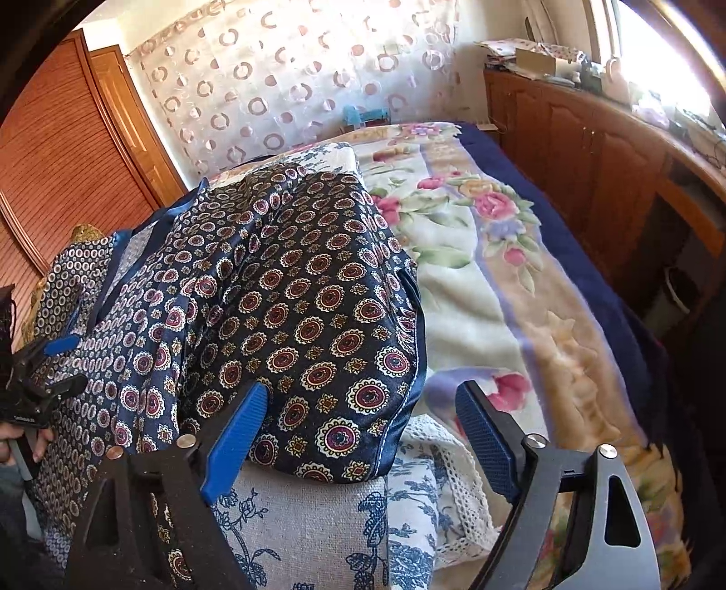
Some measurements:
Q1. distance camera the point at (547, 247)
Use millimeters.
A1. I'd estimate 463 millimeters.

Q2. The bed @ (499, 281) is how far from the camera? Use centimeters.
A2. Maybe 43.0 centimeters.

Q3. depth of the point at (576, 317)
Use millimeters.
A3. Estimated at 361 millimeters.

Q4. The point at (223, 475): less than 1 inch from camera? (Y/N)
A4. N

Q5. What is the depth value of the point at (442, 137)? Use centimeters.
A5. Roughly 97.3 centimeters.

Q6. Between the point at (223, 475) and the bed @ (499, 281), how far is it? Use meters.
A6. I'd say 0.463 meters.

